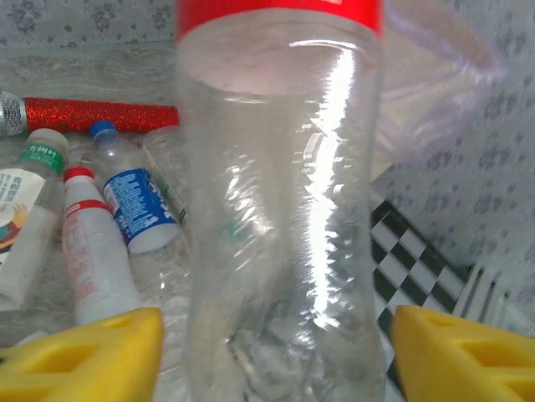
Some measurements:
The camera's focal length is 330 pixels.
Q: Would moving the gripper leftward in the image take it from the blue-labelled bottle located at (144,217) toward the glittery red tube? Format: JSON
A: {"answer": "yes"}
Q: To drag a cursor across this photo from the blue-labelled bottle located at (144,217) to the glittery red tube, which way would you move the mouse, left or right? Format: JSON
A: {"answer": "left"}
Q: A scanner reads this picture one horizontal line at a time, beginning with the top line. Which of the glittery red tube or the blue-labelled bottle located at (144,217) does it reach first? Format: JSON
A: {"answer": "the glittery red tube"}
